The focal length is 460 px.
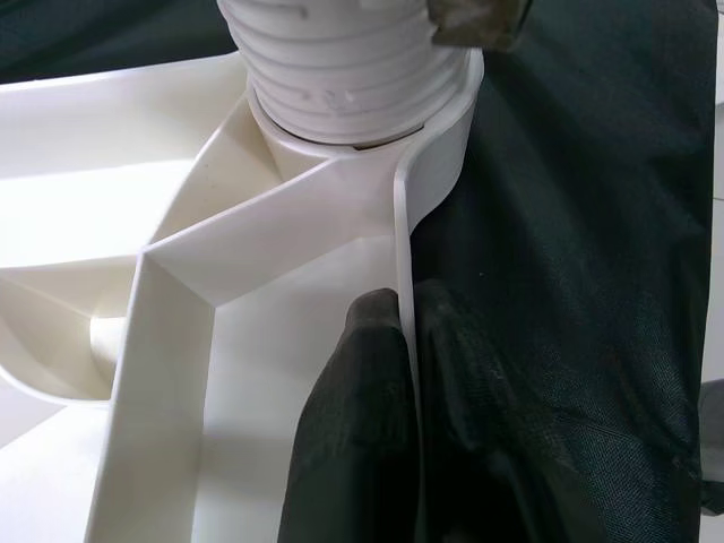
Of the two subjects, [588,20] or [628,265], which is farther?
[588,20]

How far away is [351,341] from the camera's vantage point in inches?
2.86

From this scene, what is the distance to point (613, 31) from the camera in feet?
0.522

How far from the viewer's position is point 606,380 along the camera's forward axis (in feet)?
0.361

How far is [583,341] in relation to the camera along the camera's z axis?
0.114 meters

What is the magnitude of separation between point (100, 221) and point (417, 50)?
5.75 inches

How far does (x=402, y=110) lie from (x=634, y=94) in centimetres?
9.3

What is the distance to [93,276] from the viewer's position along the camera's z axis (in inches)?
5.43

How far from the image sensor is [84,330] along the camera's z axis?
0.502ft

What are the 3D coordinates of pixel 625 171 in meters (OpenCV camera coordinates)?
(0.076, -0.029, 0.134)

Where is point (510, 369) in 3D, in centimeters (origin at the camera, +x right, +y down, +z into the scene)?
(2.1, 1.5, 6.7)

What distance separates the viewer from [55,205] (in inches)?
7.30

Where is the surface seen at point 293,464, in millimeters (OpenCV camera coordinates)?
(-10, 26, 62)

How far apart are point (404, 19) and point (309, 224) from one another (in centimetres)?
6.3

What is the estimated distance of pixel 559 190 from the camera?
0.440 feet

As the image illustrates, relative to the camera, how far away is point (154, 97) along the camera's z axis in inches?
5.93

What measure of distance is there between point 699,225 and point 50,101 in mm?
204

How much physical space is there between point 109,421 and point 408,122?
9.0 centimetres

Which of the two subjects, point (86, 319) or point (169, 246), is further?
point (86, 319)

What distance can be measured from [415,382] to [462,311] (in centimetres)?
1.4
